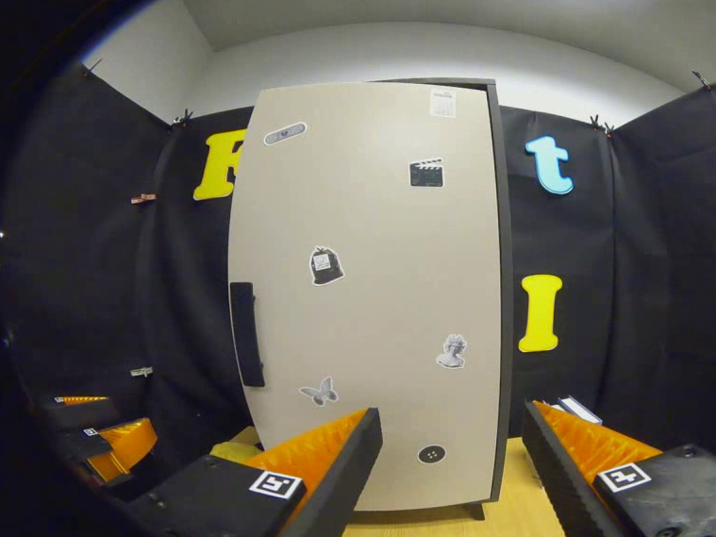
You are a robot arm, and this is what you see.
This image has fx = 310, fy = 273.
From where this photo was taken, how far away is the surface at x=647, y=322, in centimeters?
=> 69
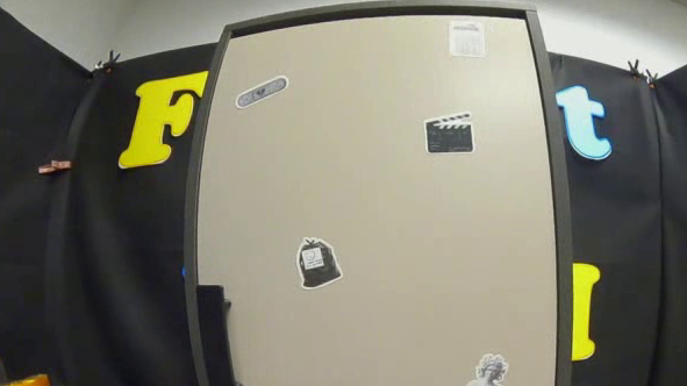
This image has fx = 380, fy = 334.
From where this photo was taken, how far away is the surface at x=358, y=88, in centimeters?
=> 39
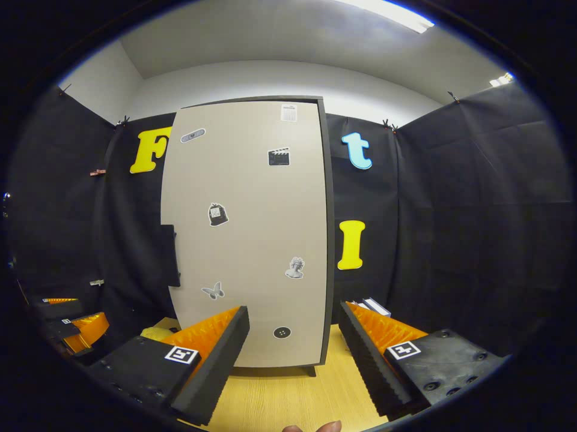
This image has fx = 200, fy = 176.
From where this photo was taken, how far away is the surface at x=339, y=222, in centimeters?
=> 125
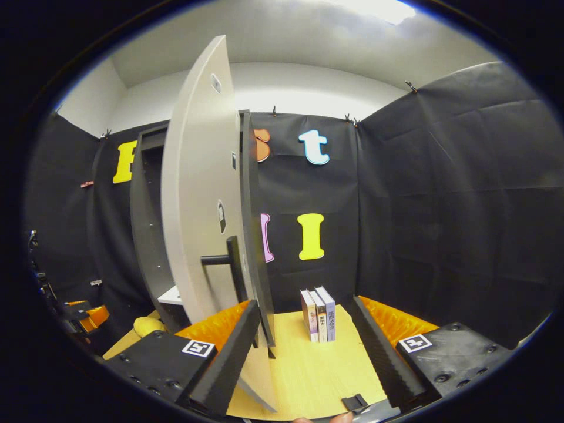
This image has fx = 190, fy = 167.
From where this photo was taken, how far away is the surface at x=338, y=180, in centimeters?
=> 121
